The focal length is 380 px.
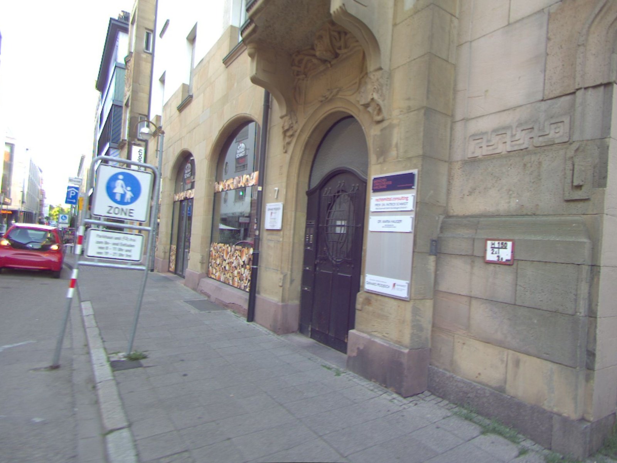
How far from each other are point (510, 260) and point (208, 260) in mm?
7220

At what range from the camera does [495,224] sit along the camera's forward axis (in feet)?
10.7

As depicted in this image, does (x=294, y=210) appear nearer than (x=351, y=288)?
No

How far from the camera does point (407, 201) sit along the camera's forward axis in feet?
11.9

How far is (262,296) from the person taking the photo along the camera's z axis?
6.07 metres

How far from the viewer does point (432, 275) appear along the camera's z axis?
12.1 feet

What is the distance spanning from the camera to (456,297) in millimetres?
3455

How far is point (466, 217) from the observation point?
354cm

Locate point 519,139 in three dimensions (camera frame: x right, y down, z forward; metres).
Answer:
(1.77, -0.74, 3.21)

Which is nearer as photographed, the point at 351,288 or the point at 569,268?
the point at 569,268

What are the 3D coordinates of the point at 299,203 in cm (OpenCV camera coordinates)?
(-14, -41, 576)

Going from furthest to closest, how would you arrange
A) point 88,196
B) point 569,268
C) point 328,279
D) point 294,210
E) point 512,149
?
point 294,210
point 328,279
point 88,196
point 512,149
point 569,268

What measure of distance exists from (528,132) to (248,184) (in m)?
5.14

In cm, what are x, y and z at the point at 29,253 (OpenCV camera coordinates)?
(-793, 60, 1069)

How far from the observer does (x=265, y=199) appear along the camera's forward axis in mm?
6185

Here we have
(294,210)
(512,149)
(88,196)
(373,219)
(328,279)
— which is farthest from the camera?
(294,210)

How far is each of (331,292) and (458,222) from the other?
2099 millimetres

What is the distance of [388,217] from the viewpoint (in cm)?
385

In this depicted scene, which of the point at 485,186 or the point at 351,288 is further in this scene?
the point at 351,288

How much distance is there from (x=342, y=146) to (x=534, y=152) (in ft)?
11.7

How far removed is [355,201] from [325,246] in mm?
1419

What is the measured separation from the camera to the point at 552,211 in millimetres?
2940

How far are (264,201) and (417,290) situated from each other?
3.25 meters
